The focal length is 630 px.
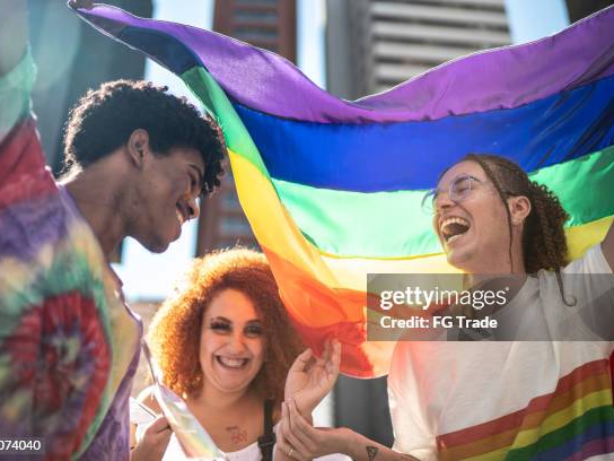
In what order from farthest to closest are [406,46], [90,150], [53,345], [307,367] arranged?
[406,46]
[307,367]
[90,150]
[53,345]

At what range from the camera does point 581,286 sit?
2.84 metres

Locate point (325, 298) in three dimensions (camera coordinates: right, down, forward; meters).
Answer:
(0.09, 0.33, 3.04)

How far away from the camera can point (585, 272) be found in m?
2.85

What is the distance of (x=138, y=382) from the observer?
316 centimetres

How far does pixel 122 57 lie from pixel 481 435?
3739 mm

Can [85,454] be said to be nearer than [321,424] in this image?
Yes

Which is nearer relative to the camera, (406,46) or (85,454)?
(85,454)

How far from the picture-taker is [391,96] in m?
3.33

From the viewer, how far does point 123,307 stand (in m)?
2.42

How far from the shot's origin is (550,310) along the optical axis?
112 inches

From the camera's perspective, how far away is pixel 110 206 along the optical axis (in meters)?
2.41

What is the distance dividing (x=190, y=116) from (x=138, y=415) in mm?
1358

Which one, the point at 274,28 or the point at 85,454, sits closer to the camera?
the point at 85,454

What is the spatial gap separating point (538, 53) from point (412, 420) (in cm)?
195

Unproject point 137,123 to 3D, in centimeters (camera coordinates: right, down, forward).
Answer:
(-69, -44, 257)

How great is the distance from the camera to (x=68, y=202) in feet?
7.54

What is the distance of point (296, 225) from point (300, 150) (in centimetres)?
39

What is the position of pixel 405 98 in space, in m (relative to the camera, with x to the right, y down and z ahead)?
(0.52, -0.69, 3.32)

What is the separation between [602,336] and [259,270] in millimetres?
1701

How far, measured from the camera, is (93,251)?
234 cm

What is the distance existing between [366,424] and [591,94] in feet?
62.6

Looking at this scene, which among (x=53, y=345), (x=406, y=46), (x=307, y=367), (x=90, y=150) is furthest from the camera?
(x=406, y=46)
